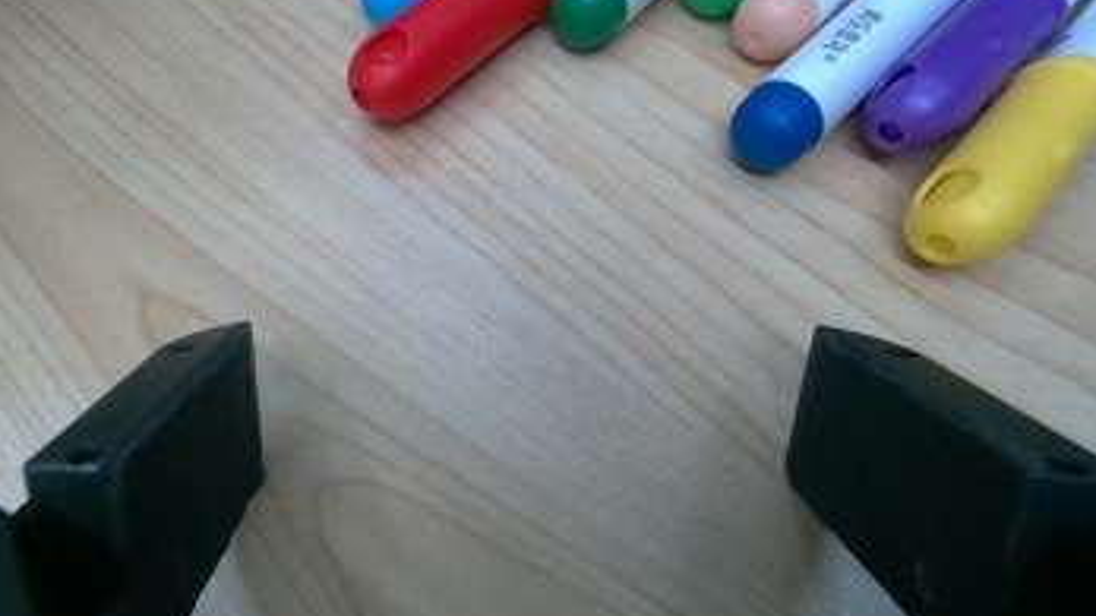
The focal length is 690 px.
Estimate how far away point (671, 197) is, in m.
0.125
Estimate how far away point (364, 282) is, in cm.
11.7
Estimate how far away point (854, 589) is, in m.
0.093
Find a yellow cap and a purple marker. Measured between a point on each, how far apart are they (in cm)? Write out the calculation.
Yellow cap: at (980, 200), depth ≈ 10.6 cm
Purple marker: at (942, 80), depth ≈ 11.8 cm
Gap in the image plane ≈ 2.4 cm
Depth gap = 11.8 − 10.6 = 1.2 cm
Distance = √(gap in the image plane² + depth gap²) = √(2.4² + 1.2²) = 2.7 cm
